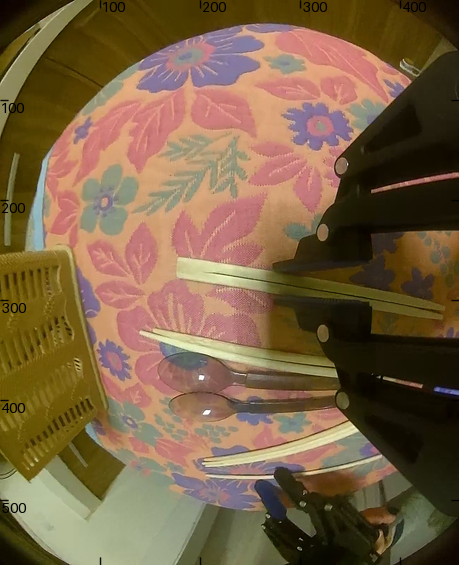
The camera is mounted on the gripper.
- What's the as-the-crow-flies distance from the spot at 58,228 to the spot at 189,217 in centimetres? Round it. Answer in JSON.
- {"answer_cm": 15}
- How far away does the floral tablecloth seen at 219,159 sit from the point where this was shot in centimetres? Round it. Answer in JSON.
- {"answer_cm": 12}
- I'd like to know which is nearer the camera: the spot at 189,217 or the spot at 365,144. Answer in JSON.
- {"answer": "spot at 365,144"}
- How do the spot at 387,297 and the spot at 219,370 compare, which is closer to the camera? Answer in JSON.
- {"answer": "spot at 387,297"}
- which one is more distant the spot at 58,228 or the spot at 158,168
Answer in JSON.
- {"answer": "spot at 58,228"}
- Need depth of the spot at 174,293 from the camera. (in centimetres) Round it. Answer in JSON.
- {"answer_cm": 14}
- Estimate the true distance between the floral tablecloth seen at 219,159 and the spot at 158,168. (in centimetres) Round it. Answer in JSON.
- {"answer_cm": 4}
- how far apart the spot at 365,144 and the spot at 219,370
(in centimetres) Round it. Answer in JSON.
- {"answer_cm": 15}
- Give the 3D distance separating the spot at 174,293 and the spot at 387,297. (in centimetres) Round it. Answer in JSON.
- {"answer_cm": 14}
